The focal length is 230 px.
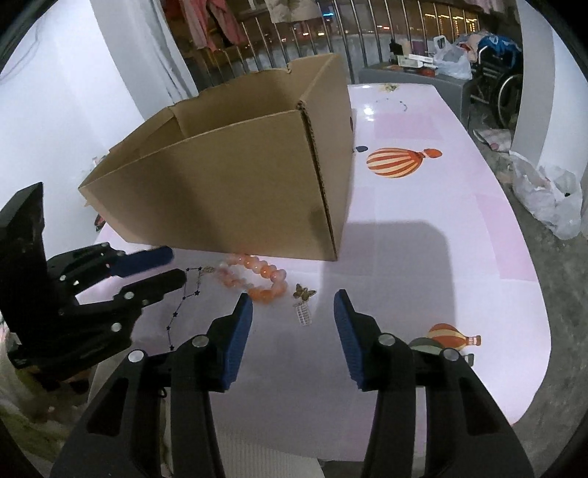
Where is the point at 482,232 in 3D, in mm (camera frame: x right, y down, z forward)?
(158, -9, 137)

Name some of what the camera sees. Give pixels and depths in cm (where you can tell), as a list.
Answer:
- butterfly pendant [304,294]: 15.3 cm
- cardboard box [235,184]: 11.8 cm
- orange bead bracelet [257,277]
- table [423,228]: 15.8 cm

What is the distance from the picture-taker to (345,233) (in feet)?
0.576

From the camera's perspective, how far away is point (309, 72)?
0.219 metres

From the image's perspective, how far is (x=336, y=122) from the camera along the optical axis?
13.8cm

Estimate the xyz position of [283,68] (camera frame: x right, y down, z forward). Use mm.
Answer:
(-11, -222, 223)

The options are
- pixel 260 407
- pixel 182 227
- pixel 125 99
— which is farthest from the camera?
pixel 125 99

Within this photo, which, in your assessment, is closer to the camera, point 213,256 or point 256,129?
point 256,129

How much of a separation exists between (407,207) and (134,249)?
0.318 metres

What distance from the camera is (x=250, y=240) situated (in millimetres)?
165

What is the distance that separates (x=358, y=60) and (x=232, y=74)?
1270 mm

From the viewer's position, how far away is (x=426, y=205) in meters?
0.169

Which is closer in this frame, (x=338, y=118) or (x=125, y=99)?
(x=338, y=118)

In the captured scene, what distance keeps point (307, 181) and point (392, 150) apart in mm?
181

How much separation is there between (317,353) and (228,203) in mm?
107

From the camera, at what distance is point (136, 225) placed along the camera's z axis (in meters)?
0.200

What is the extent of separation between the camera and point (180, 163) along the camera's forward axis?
0.112 metres

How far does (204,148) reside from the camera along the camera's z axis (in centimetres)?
10.0
